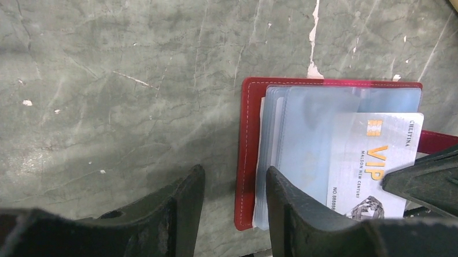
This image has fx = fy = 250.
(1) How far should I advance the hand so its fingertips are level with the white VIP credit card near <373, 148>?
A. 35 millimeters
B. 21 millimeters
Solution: B.
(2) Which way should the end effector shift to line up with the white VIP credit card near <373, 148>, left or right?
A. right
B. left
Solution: A.
